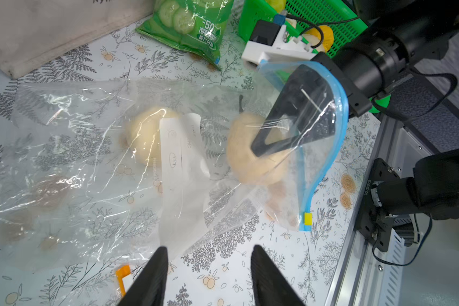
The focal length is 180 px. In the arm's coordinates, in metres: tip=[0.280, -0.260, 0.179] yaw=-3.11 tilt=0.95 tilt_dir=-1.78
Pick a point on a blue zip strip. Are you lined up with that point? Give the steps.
Blue zip strip: at (344, 114)
Going straight down, the gripper lands at: (167, 247)
Error right in the image ≈ 0.110 m
Error up in the image ≈ 0.094 m
Image right, in the arm's axes = (cos(yaw), sin(yaw)) = (cos(-3.11), sin(-3.11)) = (-1.000, -0.032)
Image up, in the arm's axes = (-sin(yaw), cos(yaw)) = (0.032, -1.000)
Move = error right × image right + error up × image up = 0.110 × (-1.000, -0.032) + 0.094 × (0.032, -1.000) = (-0.107, -0.098) m
Target = tip + move = (0.280, -0.260) + (-0.107, -0.098) = (0.173, -0.358) m
Length of the move = √((-0.107)² + (-0.098)²) = 0.145 m
Lined up (within 0.02 m)? 0.145 ≥ 0.02, so no
